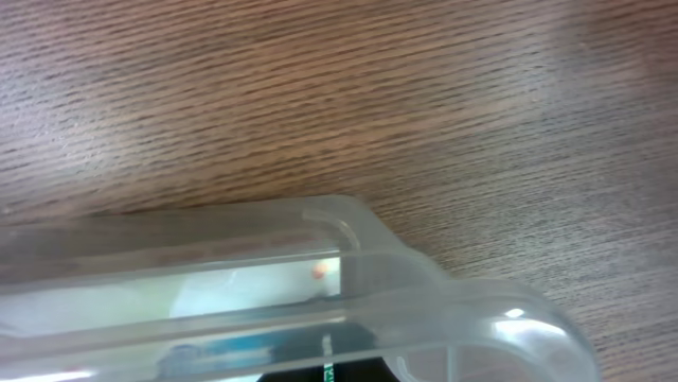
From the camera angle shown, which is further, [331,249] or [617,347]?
[617,347]

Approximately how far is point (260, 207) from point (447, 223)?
0.268ft

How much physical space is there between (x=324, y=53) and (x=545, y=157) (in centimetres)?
10.6

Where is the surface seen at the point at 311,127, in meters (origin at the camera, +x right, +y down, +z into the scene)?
(-0.009, -0.024, 0.136)

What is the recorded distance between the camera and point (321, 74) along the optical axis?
5.21 inches

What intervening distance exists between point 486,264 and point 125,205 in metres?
0.16

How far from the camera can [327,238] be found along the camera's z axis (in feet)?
0.47

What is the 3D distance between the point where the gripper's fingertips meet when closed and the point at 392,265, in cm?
6.2

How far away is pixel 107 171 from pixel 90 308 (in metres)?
0.06

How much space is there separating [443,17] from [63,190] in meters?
0.16

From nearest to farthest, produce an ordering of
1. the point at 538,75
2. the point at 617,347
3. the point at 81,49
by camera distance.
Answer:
the point at 81,49 → the point at 538,75 → the point at 617,347

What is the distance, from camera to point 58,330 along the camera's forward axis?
0.14 meters

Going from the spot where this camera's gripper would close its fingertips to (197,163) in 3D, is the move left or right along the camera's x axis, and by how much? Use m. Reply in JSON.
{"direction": "left", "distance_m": 0.054}

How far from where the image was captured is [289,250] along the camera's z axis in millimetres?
142

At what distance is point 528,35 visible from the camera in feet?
0.46

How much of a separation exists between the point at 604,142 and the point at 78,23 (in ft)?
0.71

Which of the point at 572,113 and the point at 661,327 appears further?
the point at 661,327

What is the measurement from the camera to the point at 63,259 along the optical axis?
133mm

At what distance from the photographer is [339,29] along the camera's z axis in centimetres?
13.0

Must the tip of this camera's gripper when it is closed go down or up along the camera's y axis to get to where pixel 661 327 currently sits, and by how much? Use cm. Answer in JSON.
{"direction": "down", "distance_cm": 3.7}

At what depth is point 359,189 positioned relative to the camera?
0.474ft

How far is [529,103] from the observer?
14.5cm

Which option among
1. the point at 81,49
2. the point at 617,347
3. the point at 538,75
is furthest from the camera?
the point at 617,347

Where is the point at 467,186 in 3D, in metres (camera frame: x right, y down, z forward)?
(0.058, -0.002, 0.150)

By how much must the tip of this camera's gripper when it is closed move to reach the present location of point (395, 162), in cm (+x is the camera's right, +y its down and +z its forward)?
(2.5, -4.6, 4.9)

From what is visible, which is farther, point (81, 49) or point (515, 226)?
point (515, 226)

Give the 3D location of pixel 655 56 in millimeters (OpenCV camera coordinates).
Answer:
(137, -57, 147)
